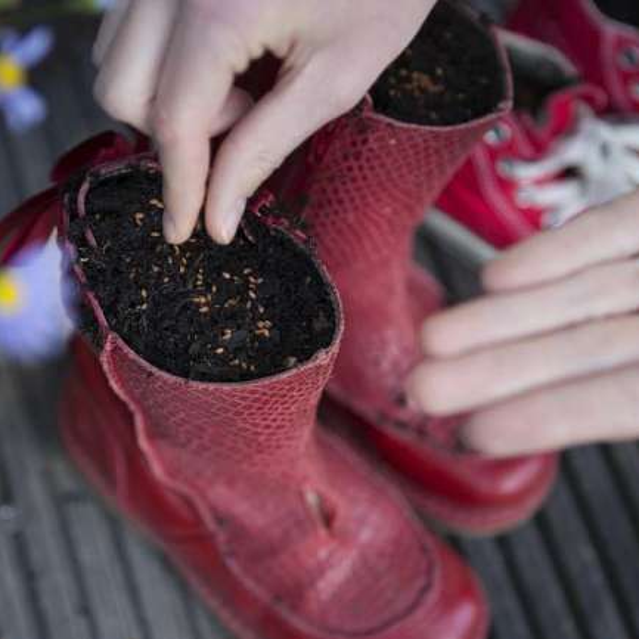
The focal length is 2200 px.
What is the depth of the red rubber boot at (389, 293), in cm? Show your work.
Endpoints: (432, 9), (492, 533)
Physical size ≈ 15.0 cm
Size in pixels = √((492 − 432)² + (533 − 9)²) = 527 px
Distance from the camera = focal length × physical size / size in pixels = 2200 × 15.0 / 527 = 62.6 cm
